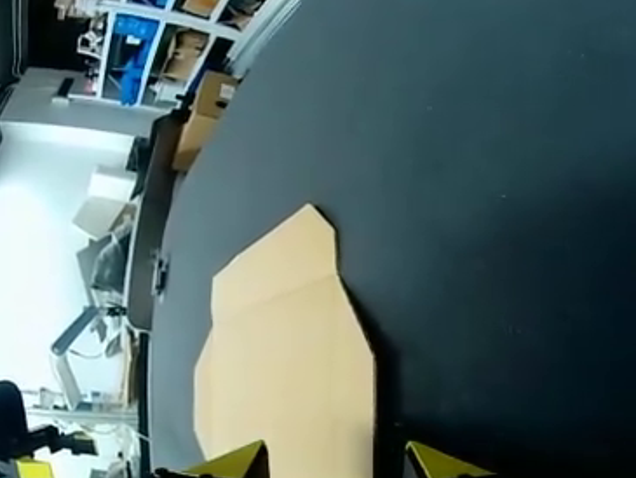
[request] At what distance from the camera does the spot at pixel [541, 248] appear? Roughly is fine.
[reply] 9 cm
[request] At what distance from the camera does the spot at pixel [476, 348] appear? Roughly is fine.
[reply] 10 cm
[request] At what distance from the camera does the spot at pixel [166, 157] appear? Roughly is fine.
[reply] 206 cm
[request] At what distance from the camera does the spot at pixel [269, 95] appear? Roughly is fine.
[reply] 32 cm
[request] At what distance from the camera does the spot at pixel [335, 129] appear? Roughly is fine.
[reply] 20 cm
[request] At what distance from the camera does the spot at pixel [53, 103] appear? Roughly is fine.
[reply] 281 cm
